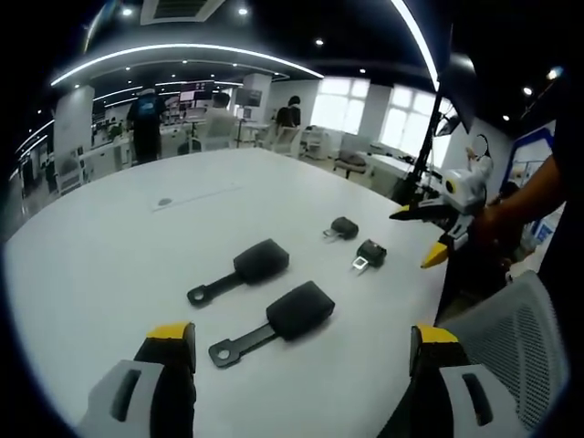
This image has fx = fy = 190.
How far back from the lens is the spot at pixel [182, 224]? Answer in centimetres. 34.0 cm
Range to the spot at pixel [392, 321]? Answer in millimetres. 234 mm
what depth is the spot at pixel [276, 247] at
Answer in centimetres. 28.8 cm
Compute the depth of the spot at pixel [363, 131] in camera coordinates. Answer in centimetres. 368.0 cm
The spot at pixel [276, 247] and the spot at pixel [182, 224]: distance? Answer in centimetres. 21.6 cm
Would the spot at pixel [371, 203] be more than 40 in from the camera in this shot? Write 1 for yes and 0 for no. 0
